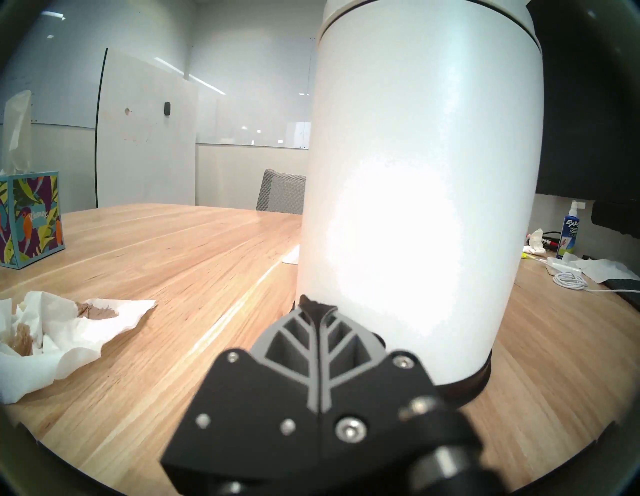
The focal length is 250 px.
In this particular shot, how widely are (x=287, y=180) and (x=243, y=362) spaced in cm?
107.0

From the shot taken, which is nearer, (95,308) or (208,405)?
(208,405)

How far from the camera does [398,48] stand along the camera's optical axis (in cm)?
10.4

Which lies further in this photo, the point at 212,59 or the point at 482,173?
the point at 212,59

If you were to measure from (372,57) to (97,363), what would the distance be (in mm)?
256

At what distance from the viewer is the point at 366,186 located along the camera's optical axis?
0.407 ft

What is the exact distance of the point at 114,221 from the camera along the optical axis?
56.6cm

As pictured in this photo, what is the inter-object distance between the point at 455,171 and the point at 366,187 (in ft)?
0.140

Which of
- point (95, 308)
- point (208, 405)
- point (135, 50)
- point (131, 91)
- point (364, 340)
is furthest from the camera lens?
point (135, 50)

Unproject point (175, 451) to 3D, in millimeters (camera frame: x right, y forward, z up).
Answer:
(-30, 42, -45)

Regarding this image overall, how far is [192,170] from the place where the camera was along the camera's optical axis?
104.53 inches

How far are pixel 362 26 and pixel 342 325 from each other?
0.490 ft

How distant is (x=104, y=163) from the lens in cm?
159.2

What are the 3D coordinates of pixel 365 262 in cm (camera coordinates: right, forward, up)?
(2.6, 13.0, -1.1)

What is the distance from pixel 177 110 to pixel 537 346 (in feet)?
9.717

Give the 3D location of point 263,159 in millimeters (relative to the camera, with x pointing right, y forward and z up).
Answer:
(-606, 2727, 940)

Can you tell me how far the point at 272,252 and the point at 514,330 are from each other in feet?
1.207

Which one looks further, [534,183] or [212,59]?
[212,59]

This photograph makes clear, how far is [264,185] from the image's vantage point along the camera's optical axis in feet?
3.589

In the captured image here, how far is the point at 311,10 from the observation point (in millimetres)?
2272

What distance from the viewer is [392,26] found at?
0.103m

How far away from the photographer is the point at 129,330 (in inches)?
7.09

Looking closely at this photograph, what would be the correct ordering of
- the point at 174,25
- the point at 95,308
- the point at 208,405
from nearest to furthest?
1. the point at 208,405
2. the point at 95,308
3. the point at 174,25
